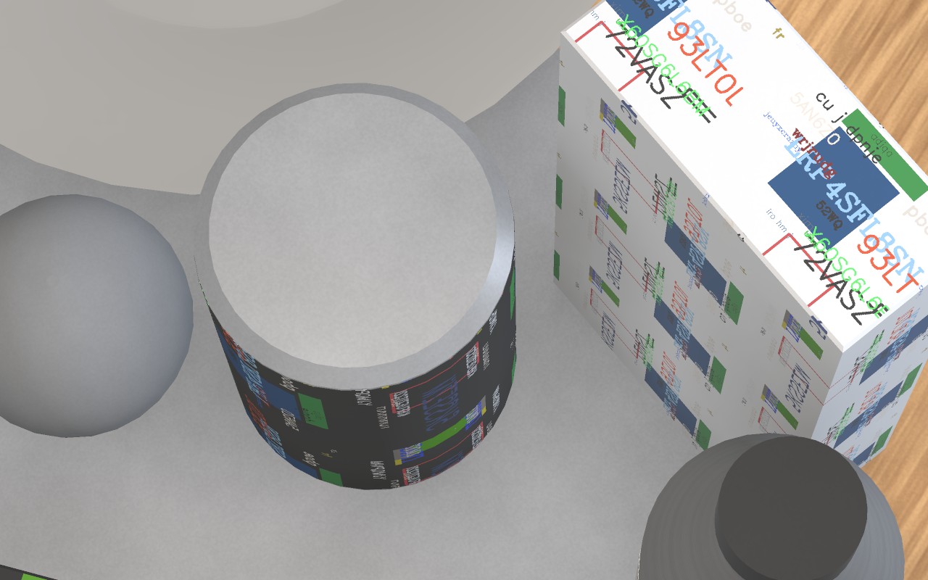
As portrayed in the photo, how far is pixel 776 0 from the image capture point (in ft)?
2.728

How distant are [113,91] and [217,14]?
0.122ft

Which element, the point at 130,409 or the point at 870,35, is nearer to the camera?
the point at 130,409

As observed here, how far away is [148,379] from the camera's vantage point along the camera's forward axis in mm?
760

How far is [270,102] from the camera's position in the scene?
2.665 ft

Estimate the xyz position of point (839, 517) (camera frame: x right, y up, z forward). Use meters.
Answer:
(0.075, -0.046, 0.614)

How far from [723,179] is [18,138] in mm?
249

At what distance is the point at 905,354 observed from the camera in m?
0.679

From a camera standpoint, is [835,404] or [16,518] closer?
[835,404]

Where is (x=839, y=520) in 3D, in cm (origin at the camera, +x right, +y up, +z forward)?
(7.5, -4.6, 61.4)

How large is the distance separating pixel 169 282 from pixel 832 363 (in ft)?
0.665

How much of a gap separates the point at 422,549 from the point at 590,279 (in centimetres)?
8.4

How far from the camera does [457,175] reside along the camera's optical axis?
0.701 metres

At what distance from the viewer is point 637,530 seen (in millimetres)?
789

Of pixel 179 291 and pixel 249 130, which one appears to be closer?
pixel 249 130

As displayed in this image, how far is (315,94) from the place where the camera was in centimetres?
70.9

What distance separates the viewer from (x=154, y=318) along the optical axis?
756 mm
